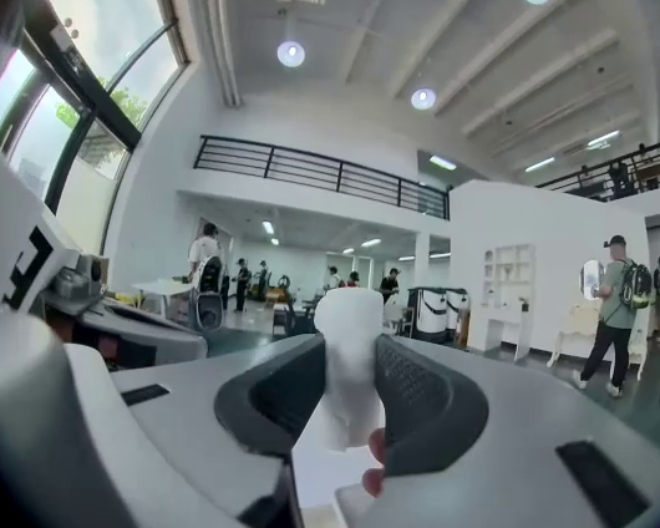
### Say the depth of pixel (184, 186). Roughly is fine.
Close to 289cm.

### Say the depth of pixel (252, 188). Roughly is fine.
Close to 314cm.

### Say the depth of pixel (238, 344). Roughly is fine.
Close to 267cm.

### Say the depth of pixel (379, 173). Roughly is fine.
Close to 378cm.

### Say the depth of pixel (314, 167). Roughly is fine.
Close to 358cm.

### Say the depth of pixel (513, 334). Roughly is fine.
Close to 234cm.

